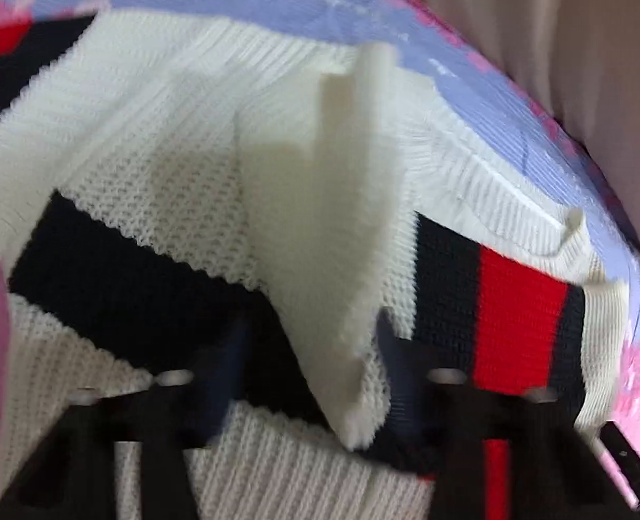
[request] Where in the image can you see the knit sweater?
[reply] <187, 226>
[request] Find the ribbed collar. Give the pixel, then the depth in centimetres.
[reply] <496, 184>, 21 cm
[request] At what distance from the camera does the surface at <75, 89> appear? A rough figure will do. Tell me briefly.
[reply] Around 11 cm.
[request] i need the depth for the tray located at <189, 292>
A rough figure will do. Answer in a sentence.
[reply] This photo doesn't show any tray.
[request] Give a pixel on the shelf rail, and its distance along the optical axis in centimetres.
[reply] I don't see any shelf rail in this image.
